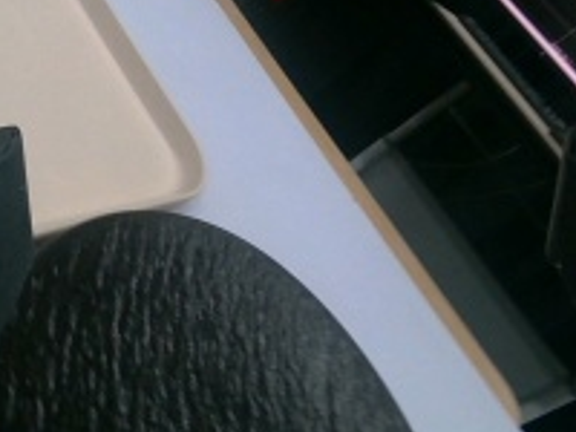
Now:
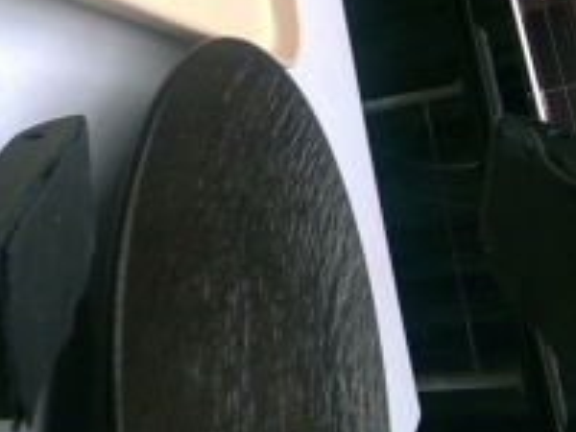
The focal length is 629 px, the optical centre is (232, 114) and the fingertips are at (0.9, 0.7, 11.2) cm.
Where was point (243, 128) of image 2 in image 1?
[139, 291]
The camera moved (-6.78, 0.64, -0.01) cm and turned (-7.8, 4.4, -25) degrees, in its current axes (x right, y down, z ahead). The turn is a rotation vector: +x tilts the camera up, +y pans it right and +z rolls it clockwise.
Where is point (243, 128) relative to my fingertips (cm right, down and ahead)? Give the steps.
Match in image 1: (139, 291)
Lens distortion: small
Without the rotation = (139, 291) rotated by (7.8, -4.4, 25) degrees = (45, 141)
Disparity in x = 45 - 243 = -198 px
Pixels from centre = 45 - 232 = -187 px
Depth = (focal length * move right - pixels from centre * move ahead) / disparity = (629 * (-6.78) - (-187) * (-0.01)) / (-198) = (-4264.62 - 1.87) / (-198) = -4266.49 / (-198) = 21.5 cm
Right of the camera = (x - centre x) * depth / focal length = (243 - 232) * 21.5 / 629 = 0.4 cm
Down from the camera = (y - centre y) * depth / focal length = (128 - 114) * 21.5 / 629 = 0.5 cm
From the fingertips = (right, down, depth) - fingertips = (0.4, 0.5, 21.5) - (0.9, 0.7, 11.2) = (-0.5, -0.2, 10.3) cm
Between the fingers? no
